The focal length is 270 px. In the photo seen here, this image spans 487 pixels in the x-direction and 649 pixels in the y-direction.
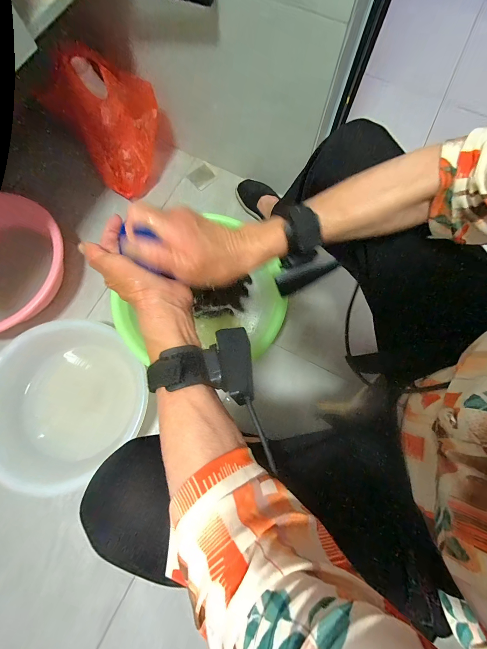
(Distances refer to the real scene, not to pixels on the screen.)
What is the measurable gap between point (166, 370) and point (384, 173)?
26.8 cm

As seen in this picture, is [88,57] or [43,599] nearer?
[43,599]

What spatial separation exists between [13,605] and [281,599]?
2.387ft

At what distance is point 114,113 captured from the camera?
64.4 cm

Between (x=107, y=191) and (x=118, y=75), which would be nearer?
(x=118, y=75)

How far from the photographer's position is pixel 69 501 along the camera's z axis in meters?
0.594

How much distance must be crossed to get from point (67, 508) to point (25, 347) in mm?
366

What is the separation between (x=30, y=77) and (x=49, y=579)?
3.343 feet

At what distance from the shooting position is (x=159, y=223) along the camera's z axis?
235 millimetres

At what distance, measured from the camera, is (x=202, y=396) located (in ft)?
0.727

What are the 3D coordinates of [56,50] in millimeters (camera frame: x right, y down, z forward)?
(-382, -560, 553)

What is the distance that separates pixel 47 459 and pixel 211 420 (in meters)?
0.552

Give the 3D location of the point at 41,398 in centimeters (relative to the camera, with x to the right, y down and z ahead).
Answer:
(-45.7, 16.8, 61.3)

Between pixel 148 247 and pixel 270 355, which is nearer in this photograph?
pixel 148 247

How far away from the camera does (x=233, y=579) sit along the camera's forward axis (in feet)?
0.502

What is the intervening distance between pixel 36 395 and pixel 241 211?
0.699 m

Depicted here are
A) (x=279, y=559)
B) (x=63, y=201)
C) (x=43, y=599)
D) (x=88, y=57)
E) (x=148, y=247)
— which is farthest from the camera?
(x=63, y=201)

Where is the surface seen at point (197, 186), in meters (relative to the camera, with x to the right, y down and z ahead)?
(-0.134, -0.405, 0.793)

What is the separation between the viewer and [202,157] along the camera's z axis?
0.793 m

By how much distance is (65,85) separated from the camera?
59.1 cm

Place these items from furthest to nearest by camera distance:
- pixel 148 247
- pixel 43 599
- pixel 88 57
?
pixel 88 57 → pixel 43 599 → pixel 148 247

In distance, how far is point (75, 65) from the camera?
0.576 meters

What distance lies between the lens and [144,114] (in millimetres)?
657
